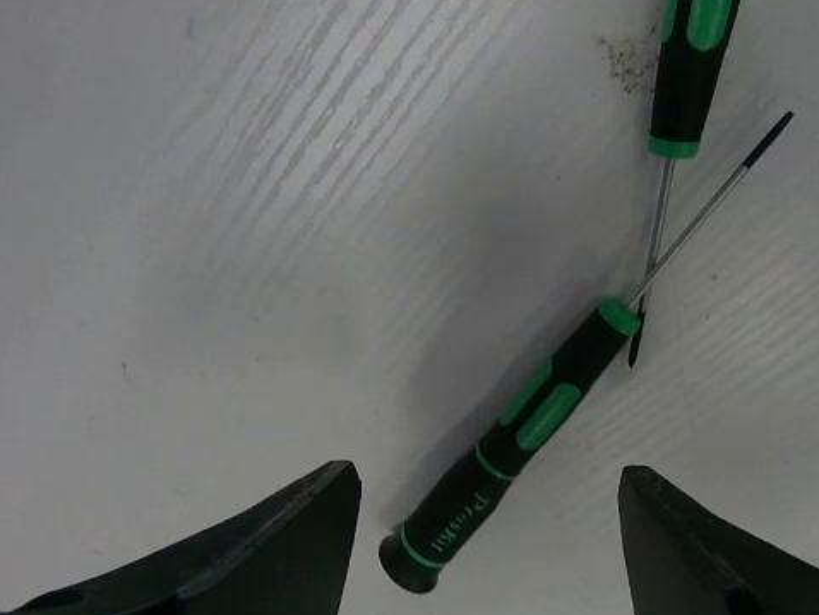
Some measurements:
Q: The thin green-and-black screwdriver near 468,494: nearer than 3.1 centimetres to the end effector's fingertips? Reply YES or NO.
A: YES
